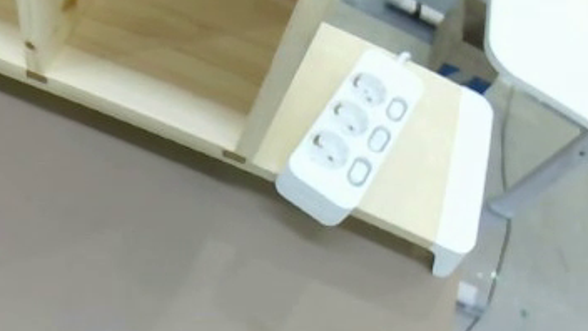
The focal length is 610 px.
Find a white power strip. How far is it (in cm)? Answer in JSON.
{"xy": [331, 166], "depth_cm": 49.5}
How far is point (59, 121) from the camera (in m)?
0.570
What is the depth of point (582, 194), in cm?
184.1
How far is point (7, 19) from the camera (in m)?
0.516
